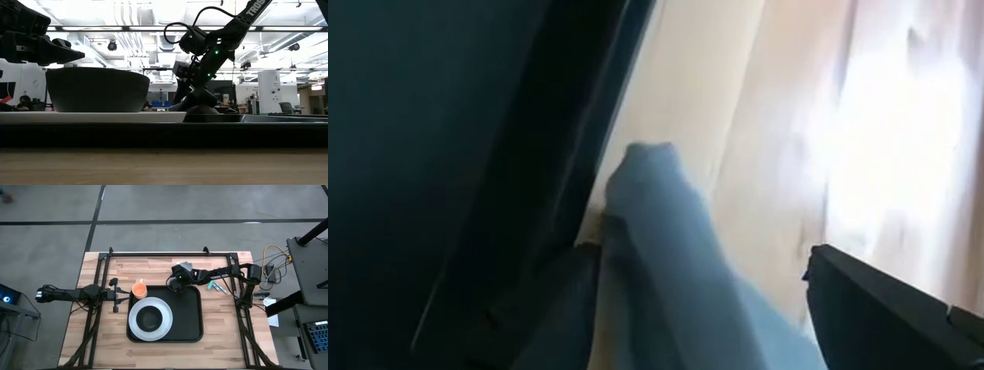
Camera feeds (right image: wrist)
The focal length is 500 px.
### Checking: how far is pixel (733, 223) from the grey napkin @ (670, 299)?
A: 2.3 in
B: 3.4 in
A

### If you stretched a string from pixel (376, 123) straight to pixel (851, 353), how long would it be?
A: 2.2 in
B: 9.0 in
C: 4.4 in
C

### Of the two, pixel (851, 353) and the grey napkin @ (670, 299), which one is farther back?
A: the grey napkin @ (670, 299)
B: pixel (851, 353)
A

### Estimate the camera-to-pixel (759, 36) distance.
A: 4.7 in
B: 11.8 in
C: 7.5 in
C

